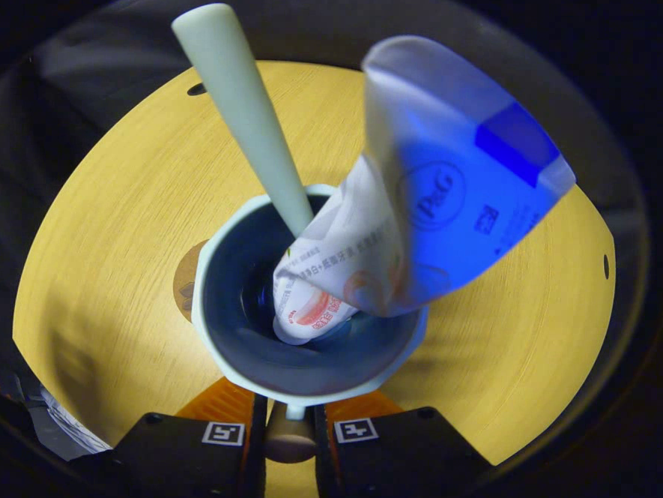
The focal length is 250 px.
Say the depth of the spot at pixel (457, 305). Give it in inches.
About 8.0 inches

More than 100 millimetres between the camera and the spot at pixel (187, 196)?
Yes

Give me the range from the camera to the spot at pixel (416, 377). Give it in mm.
About 182 millimetres

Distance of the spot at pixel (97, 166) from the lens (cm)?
About 23.1 centimetres

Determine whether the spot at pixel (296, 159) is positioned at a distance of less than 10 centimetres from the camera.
No

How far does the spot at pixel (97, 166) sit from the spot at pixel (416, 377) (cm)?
About 55.3 centimetres

